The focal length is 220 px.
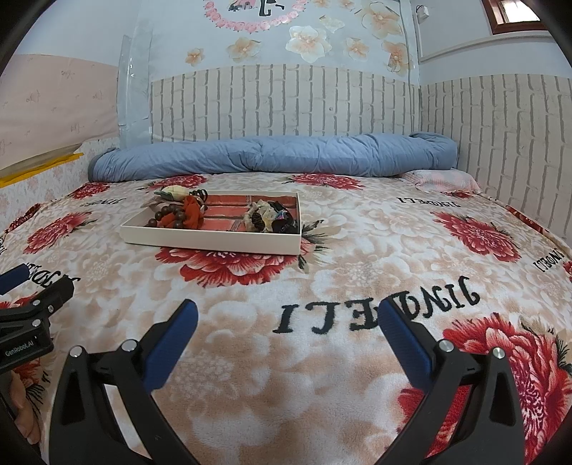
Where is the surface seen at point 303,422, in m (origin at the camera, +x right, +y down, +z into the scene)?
(0.011, 0.130, 0.111)

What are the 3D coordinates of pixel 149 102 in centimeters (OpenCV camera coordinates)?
(-92.9, -89.4, 107.3)

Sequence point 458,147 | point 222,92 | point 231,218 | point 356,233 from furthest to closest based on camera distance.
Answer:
1. point 222,92
2. point 458,147
3. point 231,218
4. point 356,233

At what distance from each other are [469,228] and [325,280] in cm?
48.2

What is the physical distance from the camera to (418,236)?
0.381 metres

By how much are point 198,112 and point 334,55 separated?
93.4 centimetres

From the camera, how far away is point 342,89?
1.129 metres

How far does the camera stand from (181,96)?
109.0cm

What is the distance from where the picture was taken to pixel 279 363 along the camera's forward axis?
0.540 feet

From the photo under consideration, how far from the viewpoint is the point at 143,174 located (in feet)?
2.841

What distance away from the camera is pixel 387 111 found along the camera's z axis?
118.1cm

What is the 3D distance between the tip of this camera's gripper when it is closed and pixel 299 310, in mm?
113

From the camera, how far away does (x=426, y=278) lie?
0.266 metres

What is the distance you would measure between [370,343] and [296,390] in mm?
87

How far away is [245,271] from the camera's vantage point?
0.295 meters

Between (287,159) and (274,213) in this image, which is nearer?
(274,213)

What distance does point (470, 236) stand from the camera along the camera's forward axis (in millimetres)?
392

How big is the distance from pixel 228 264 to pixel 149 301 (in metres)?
0.126

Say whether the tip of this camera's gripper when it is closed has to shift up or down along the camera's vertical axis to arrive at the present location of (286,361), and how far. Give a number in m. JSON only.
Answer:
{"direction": "down", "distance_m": 0.072}

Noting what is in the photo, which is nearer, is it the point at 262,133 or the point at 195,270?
the point at 195,270

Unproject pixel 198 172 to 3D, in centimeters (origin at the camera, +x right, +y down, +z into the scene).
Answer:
(-39.3, -27.6, 89.6)

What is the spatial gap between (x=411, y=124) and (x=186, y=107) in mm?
1506

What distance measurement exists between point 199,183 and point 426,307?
31.83 inches

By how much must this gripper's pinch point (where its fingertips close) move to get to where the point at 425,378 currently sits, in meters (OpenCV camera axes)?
(0.046, 0.012, -0.077)

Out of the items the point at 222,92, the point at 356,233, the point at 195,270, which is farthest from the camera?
the point at 222,92

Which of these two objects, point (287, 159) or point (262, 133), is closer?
point (287, 159)

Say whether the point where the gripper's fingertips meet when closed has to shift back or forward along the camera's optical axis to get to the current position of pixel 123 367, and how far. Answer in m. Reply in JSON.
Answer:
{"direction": "back", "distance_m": 0.080}
